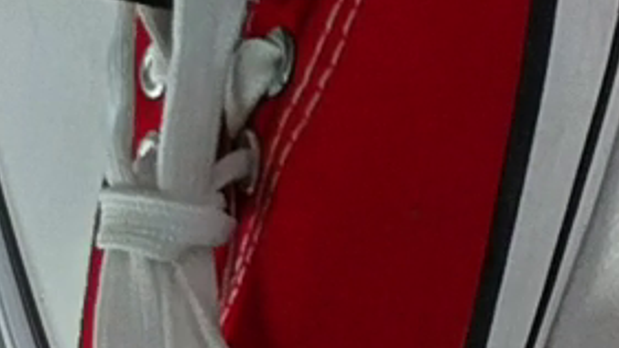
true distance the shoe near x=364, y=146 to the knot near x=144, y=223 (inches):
1.3
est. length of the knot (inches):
0.7
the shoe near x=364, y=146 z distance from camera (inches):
3.8
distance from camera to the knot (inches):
4.1
